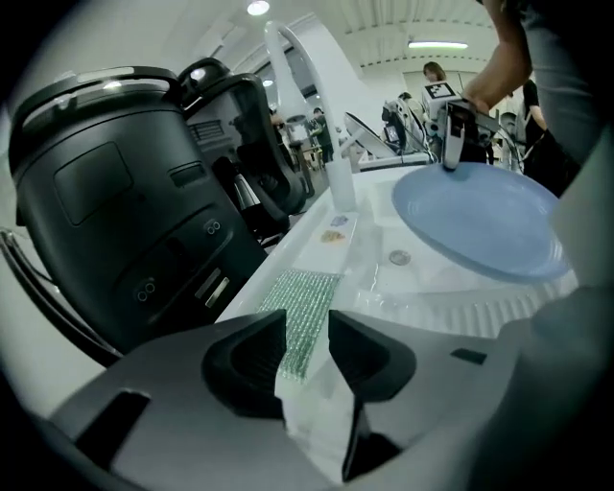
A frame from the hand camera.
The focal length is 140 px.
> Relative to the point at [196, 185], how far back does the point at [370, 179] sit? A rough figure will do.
About 13 cm.
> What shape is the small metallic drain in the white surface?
It is round.
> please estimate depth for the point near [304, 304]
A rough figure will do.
Depth: 16 cm.
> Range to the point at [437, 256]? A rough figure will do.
It's 32 cm away.
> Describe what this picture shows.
A gripper's dark jaws point at a white sink-like surface with a tall white faucet and a green textured cloth or mat, while another gripper holds a blue plate, with a black office chair and people in the room beyond.
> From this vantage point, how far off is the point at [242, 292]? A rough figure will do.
The depth is 18 cm.
